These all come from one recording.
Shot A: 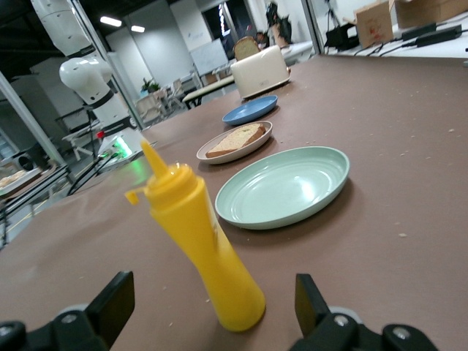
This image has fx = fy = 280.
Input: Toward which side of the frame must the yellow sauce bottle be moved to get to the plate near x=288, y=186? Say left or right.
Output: right
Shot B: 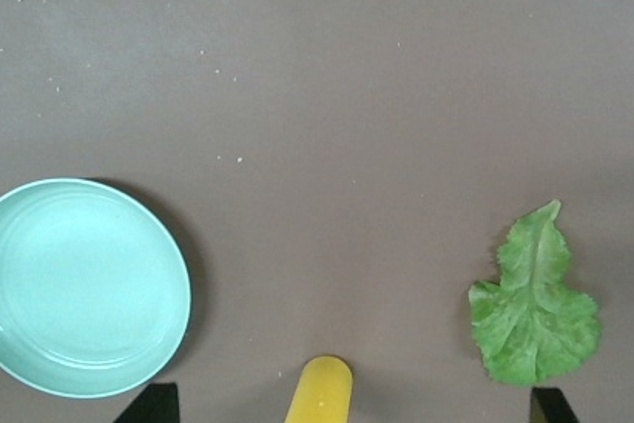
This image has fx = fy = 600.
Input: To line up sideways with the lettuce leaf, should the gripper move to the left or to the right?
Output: right
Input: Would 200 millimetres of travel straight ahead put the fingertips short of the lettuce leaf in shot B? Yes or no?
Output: yes
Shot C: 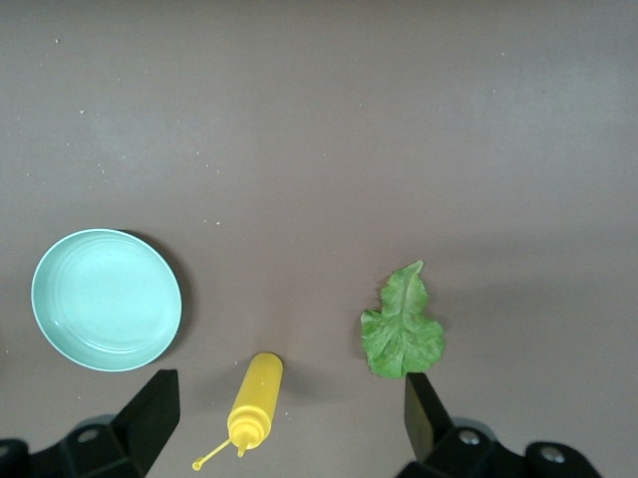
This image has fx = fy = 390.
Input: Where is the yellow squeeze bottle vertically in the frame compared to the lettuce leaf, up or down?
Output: down
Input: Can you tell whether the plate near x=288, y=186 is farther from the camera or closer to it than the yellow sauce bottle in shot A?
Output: farther
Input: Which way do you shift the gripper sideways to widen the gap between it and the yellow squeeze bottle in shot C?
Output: right
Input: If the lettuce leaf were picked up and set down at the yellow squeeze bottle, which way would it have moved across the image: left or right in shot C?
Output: left
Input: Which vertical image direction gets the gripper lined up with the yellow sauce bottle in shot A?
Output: up
